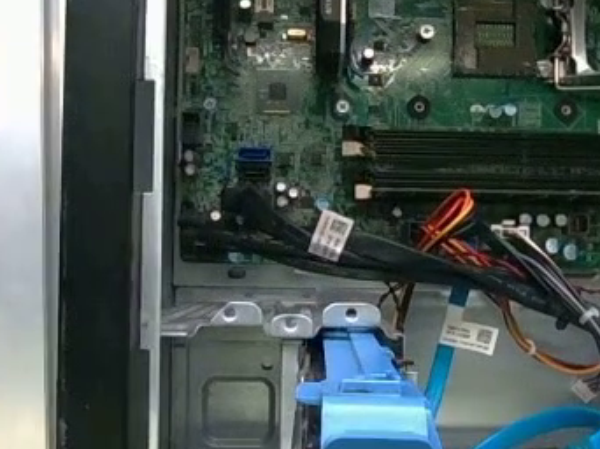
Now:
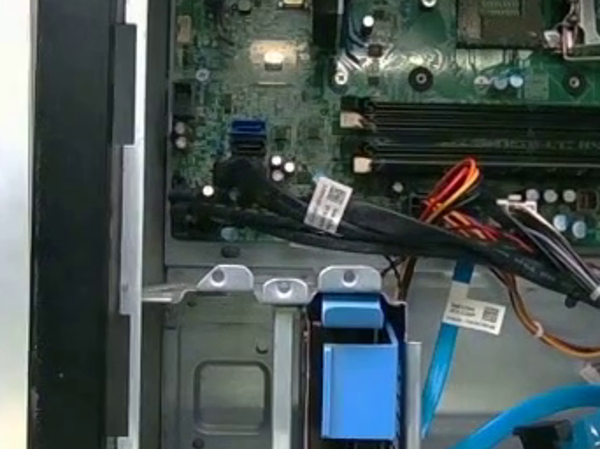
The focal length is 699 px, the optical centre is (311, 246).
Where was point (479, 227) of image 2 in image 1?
[475, 253]
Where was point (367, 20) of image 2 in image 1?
[368, 51]
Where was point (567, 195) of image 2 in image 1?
[559, 219]
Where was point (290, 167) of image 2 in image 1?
[294, 193]
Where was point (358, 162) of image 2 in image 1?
[359, 188]
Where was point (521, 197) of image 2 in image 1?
[515, 221]
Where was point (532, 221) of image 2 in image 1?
[524, 247]
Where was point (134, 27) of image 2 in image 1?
[152, 82]
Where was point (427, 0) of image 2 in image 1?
[425, 32]
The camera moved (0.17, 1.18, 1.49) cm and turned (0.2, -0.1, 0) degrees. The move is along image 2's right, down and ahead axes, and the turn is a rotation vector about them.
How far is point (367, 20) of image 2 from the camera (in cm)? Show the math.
Same point in image 1: (368, 51)
Lens distortion: small
Without the rotation = (368, 51) rotated by (-0.2, 0.1, 0) degrees = (369, 54)
Parallax in y = 54 − 20 = 34 px
Pixels from centre = 54 − 246 = -192 px
Depth = (focal length × move down − pixels from centre × move ahead) ÷ parallax = (699 × 1.18 − (-192) × 1.49) ÷ 34 = (824.82 − (-286.08)) ÷ 34 = 1110.9 ÷ 34 = 32.7 cm
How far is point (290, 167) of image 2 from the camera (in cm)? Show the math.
Same point in image 1: (294, 193)
Lens distortion: small
Without the rotation = (294, 193) rotated by (-0.2, 0.1, 0) degrees = (295, 195)
Parallax in y = 195 − 167 = 28 px
Pixels from centre = 195 − 246 = -51 px
Depth = (focal length × move down − pixels from centre × move ahead) ÷ parallax = (699 × 1.18 − (-51) × 1.49) ÷ 28 = (824.82 − (-75.99)) ÷ 28 = 900.81 ÷ 28 = 32.2 cm
